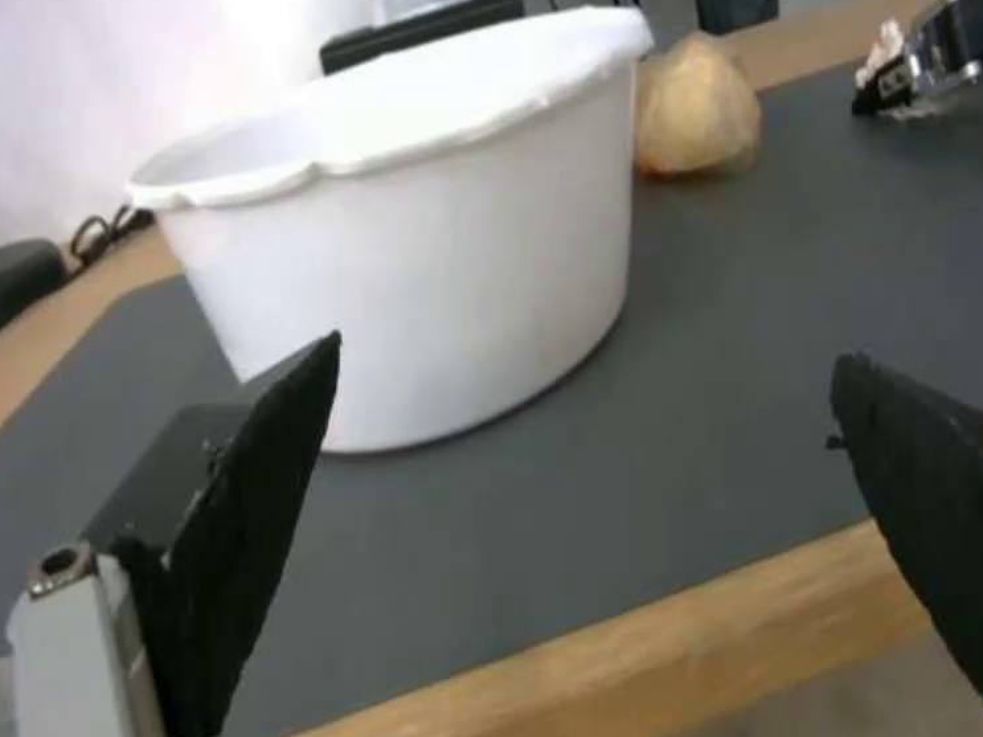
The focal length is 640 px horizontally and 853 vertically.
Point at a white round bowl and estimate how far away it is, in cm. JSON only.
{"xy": [430, 241], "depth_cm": 20.5}
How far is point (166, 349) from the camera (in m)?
0.386
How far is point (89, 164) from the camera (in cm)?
71.2
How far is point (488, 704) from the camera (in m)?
0.165
